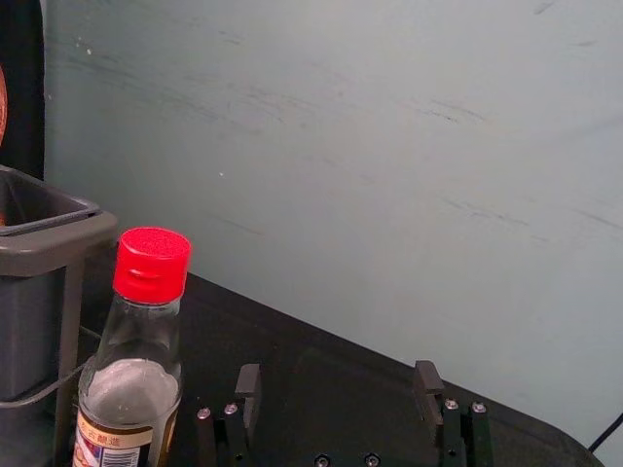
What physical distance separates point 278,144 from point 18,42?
1.717 feet

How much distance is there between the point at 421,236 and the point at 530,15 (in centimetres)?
36.9

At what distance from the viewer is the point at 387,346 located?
30.16 inches

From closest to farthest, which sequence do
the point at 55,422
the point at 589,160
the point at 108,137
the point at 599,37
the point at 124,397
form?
the point at 124,397 < the point at 55,422 < the point at 599,37 < the point at 589,160 < the point at 108,137

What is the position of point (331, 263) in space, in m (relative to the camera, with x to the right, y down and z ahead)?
(0.040, 0.056, 0.742)

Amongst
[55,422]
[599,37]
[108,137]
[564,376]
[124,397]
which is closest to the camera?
[124,397]

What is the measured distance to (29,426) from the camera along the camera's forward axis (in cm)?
20.4

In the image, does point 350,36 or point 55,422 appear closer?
point 55,422

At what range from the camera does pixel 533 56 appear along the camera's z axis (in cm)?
56.1

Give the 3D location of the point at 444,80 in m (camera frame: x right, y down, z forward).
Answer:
(0.210, -0.242, 0.599)

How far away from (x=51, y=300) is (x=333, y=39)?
586mm

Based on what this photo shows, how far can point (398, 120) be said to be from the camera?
63.4 cm

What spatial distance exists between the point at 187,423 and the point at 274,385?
8.4 cm

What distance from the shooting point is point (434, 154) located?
0.636 metres

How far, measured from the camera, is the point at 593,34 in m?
0.536

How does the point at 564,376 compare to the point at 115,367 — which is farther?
the point at 564,376

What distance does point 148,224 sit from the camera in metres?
0.819

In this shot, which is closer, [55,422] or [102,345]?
[102,345]

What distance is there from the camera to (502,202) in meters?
0.633

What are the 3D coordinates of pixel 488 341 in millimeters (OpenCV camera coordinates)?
(331, 199, 711)

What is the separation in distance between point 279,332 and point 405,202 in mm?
364

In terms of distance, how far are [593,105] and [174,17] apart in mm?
697

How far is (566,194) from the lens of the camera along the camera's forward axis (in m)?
0.606
